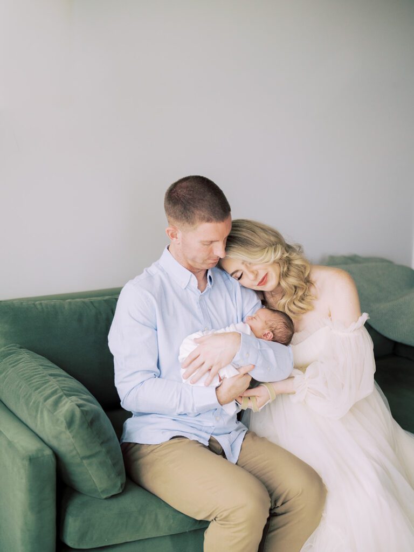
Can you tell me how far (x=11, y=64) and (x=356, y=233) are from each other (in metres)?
2.34

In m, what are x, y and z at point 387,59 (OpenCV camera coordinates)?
(1.16, -1.39, 3.77)

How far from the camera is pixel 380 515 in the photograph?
5.79 feet

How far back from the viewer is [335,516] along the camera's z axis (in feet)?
5.90

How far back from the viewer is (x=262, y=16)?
3113 millimetres

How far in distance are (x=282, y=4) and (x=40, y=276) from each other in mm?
1961

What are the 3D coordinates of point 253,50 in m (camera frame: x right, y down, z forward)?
(0.25, -1.19, 3.11)

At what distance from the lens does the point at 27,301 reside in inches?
91.7

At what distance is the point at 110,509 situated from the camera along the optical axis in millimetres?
1689

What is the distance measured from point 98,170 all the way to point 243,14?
1.16m

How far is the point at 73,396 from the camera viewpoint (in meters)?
1.73

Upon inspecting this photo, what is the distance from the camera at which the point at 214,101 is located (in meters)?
2.99

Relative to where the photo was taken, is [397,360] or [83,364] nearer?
[83,364]

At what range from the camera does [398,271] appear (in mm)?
3484

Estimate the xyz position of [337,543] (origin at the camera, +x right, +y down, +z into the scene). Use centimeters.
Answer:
(39, 80, 175)

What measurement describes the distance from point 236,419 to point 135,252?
1.12 m

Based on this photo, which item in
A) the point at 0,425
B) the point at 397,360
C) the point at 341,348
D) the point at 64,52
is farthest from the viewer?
the point at 397,360

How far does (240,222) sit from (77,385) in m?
0.86

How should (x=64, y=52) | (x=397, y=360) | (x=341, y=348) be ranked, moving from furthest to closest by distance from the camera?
1. (x=397, y=360)
2. (x=64, y=52)
3. (x=341, y=348)

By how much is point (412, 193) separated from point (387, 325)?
127cm

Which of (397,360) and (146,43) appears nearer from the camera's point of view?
(146,43)

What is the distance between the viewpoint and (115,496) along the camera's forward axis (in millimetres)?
1740
